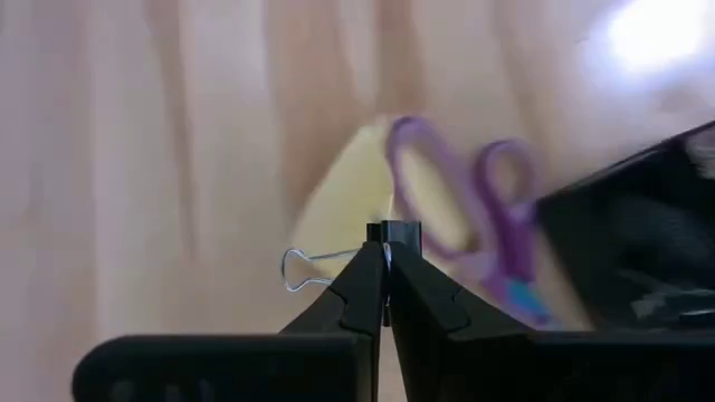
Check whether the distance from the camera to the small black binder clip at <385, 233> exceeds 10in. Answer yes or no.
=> No.
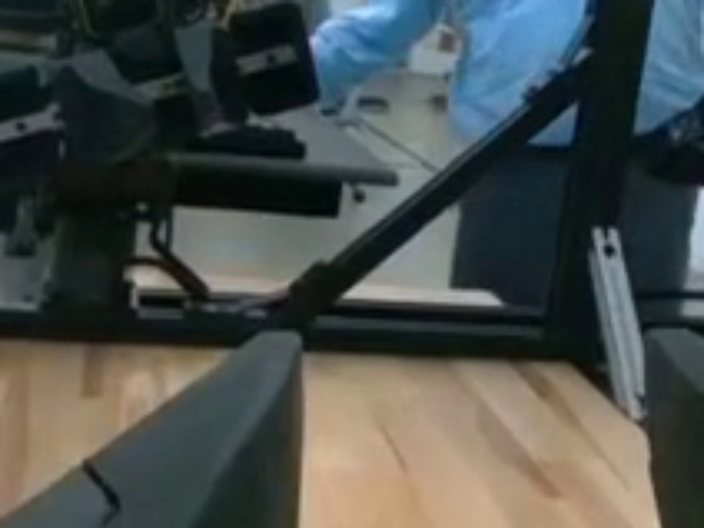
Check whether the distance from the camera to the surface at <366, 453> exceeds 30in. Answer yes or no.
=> No.
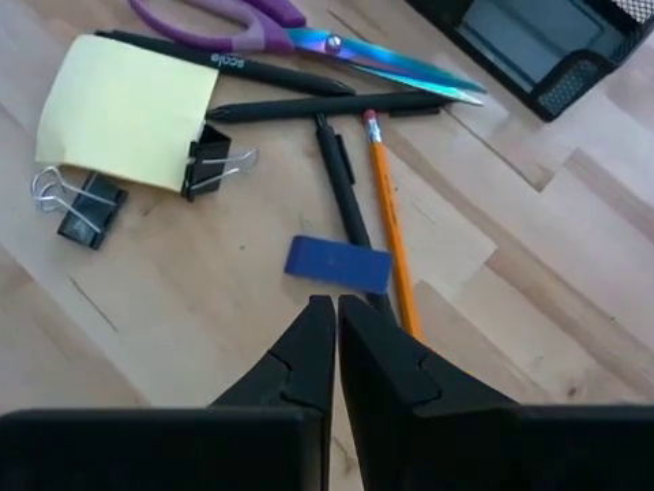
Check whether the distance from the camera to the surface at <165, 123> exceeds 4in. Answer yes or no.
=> Yes.
